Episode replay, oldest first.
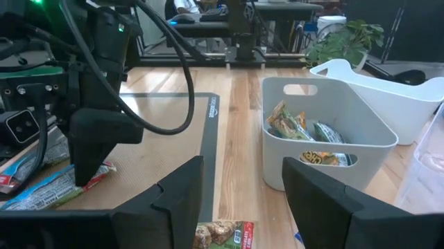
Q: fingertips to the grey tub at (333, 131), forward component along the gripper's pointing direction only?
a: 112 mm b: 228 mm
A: b
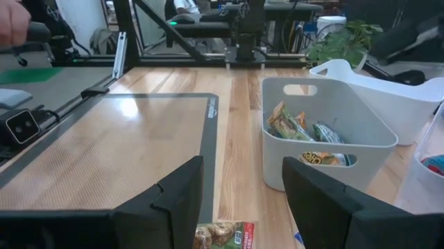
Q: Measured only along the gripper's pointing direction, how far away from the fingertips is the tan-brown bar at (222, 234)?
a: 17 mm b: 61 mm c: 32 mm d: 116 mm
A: b
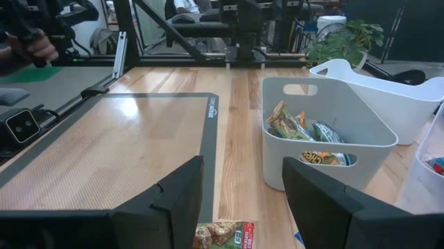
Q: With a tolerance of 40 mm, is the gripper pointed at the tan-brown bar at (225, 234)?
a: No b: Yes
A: a
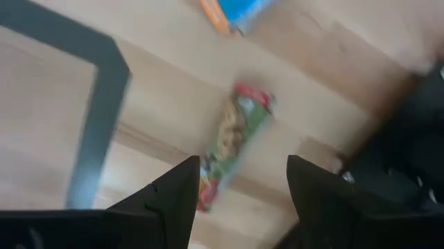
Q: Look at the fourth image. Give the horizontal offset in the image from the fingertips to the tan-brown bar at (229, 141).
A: 5 mm to the left
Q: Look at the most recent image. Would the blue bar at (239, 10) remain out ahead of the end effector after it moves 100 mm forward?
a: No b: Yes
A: a
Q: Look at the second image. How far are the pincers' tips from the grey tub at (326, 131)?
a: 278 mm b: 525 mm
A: a
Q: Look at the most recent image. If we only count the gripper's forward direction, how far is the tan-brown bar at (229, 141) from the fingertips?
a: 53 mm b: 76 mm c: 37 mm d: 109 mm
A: b
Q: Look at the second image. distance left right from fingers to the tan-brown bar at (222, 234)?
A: 11 mm to the left
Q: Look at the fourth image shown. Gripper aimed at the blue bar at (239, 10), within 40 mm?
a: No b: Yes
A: a
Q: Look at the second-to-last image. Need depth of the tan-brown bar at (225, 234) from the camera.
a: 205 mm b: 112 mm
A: a
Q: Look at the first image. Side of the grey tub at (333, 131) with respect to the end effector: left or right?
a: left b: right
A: b
